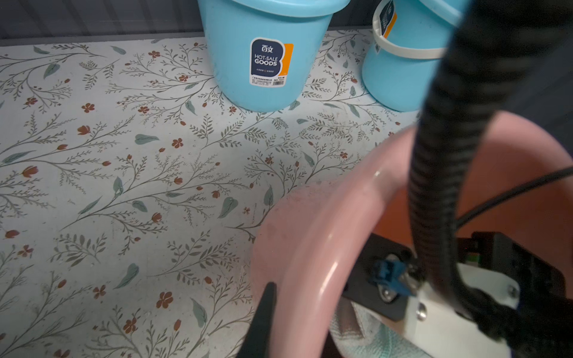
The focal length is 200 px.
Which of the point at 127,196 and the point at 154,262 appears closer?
the point at 154,262

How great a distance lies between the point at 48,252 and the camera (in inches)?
8.80

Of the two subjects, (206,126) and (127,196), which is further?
(206,126)

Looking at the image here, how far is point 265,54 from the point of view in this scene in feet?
0.822

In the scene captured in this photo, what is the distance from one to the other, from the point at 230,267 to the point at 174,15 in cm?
47.2

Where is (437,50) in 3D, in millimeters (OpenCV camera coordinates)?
(223, -178, 297)

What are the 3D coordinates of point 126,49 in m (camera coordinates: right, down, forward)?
(-0.291, -0.221, 0.364)

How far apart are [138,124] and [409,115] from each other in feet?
1.716

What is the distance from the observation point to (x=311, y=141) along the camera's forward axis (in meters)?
0.361

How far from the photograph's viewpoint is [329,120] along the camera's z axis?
392 mm

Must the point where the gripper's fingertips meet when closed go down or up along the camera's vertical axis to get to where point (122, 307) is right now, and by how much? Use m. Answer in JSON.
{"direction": "down", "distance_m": 0.080}

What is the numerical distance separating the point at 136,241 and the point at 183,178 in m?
0.090

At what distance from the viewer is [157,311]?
0.725 ft

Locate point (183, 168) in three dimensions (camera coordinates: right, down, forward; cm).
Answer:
(-15.0, -1.5, 29.4)

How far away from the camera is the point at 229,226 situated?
0.273m

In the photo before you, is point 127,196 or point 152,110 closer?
point 127,196

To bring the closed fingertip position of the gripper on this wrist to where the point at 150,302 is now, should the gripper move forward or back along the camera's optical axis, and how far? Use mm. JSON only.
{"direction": "forward", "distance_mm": 128}

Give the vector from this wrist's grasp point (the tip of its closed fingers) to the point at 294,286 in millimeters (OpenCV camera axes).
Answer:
(2, -22, -39)

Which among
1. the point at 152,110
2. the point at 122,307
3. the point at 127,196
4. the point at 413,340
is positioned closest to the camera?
the point at 413,340

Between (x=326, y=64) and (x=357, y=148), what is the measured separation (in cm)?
21.2

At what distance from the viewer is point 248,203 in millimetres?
291

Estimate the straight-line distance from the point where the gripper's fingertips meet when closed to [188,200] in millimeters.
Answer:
227

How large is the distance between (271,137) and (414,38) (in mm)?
270

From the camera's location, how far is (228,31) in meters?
0.236

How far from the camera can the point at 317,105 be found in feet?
1.315

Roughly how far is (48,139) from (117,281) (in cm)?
21.3

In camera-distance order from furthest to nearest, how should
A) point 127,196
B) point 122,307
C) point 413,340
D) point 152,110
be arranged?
1. point 152,110
2. point 127,196
3. point 122,307
4. point 413,340
